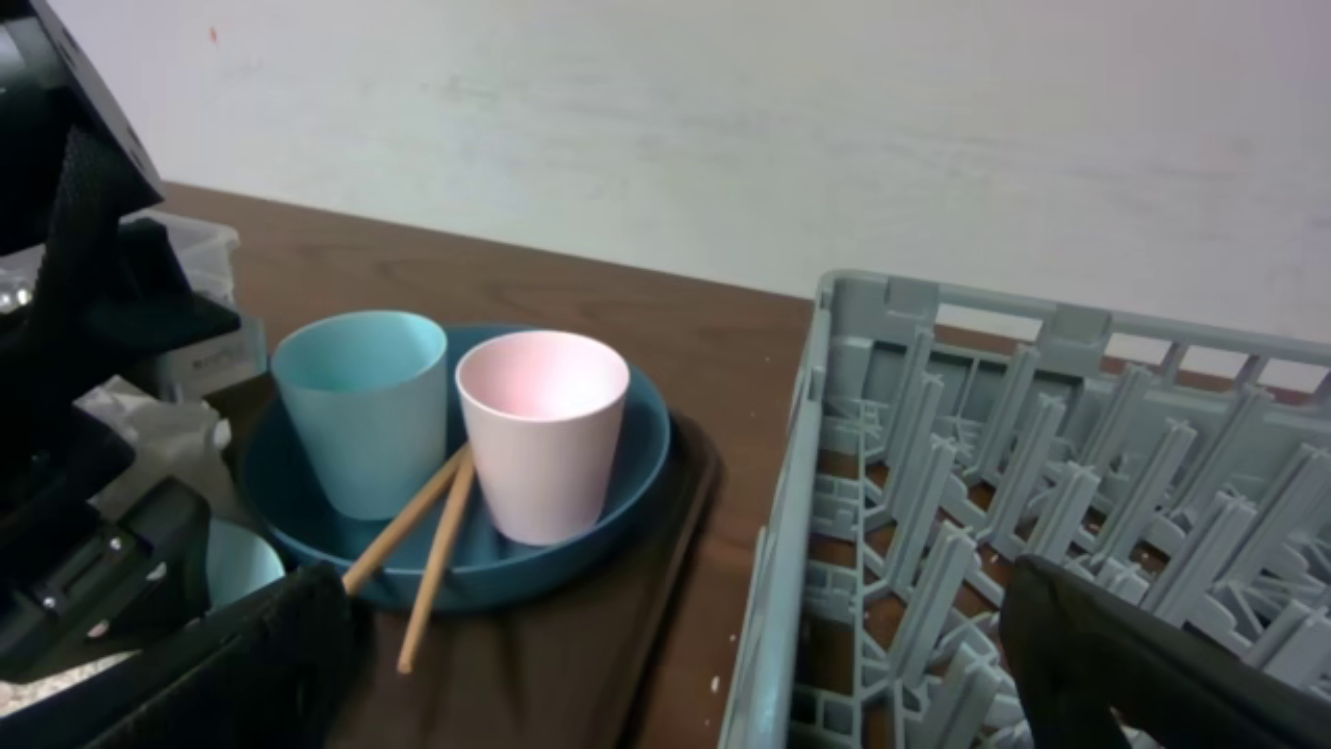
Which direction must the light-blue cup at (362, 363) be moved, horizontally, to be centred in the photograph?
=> right
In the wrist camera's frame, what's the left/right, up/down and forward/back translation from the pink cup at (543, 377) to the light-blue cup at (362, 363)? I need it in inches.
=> 3.6 inches to the left, 0.3 inches up, 0.2 inches forward
